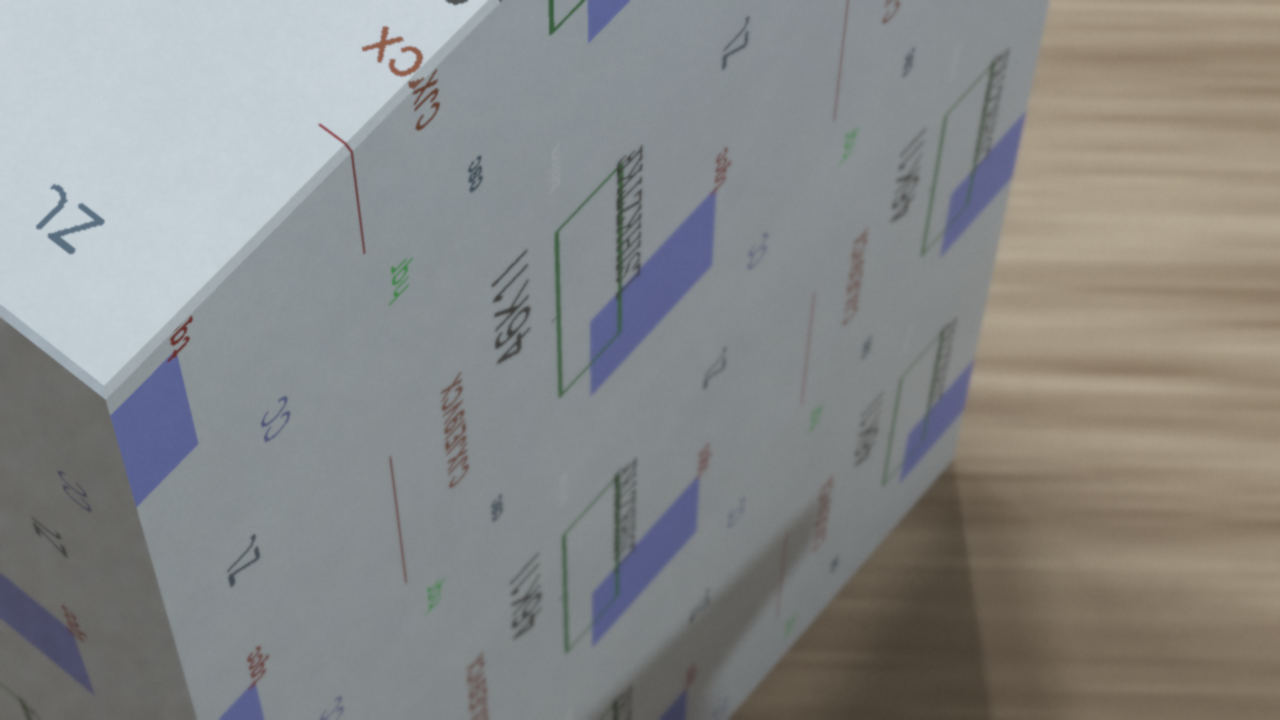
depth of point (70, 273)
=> That's 0.350 m.
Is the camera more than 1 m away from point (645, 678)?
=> No
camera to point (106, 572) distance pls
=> 0.398 m, roughly.
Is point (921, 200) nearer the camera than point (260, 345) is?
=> No
